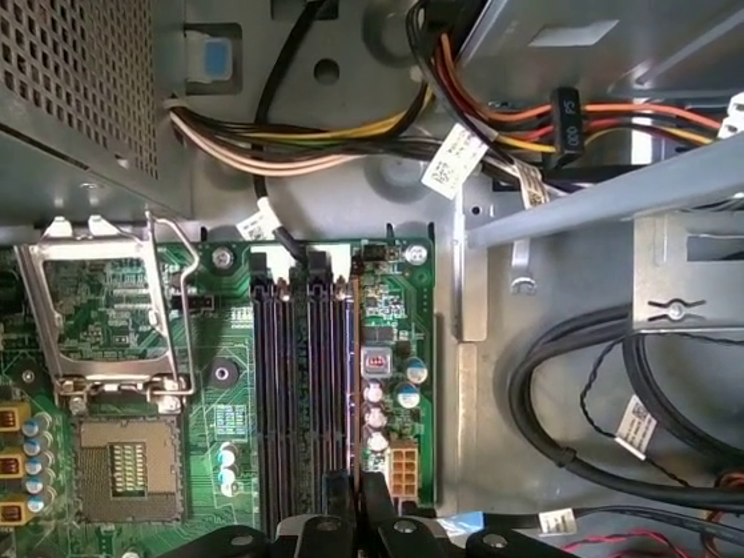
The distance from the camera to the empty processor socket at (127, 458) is 20.3 cm.
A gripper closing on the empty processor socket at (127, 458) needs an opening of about 3.8 cm.
